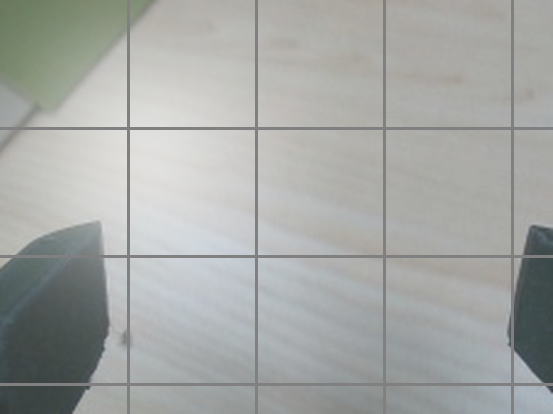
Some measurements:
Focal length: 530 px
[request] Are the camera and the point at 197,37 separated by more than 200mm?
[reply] Yep
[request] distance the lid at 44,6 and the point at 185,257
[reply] 131mm
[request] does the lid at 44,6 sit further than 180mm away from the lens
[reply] Yep
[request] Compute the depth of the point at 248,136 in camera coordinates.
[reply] Estimated at 243mm.
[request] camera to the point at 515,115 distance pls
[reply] Close to 245mm.
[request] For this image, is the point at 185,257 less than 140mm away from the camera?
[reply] Nope
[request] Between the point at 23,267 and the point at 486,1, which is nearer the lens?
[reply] The point at 23,267 is nearer the lens.
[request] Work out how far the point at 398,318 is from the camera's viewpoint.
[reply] That's 186mm.
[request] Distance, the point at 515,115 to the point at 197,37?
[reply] Looks like 166mm.
